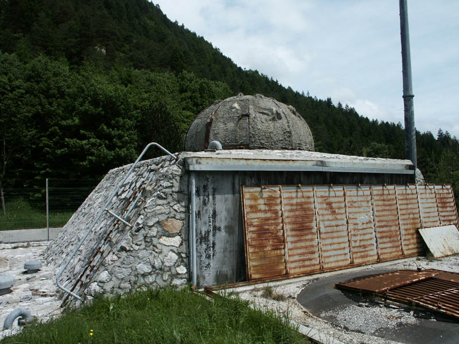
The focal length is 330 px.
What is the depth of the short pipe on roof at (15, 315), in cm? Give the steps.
Edge pixels: (3, 326), (32, 316)
True span ≈ 41.4 cm
Span in pixels = √((32 − 3)² + (326 − 316)²) = 31 px
Depth = focal length × true span / span in pixels = 330 × 41.4 / 31 = 440.7 cm
